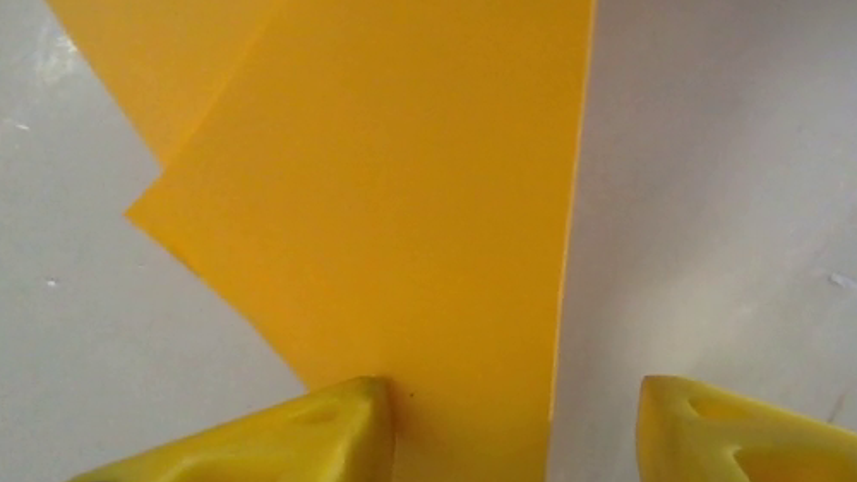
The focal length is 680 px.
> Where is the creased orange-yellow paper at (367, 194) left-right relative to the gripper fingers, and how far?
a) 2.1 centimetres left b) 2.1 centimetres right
a
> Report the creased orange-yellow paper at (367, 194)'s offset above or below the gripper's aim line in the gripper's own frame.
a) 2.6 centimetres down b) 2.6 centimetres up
b
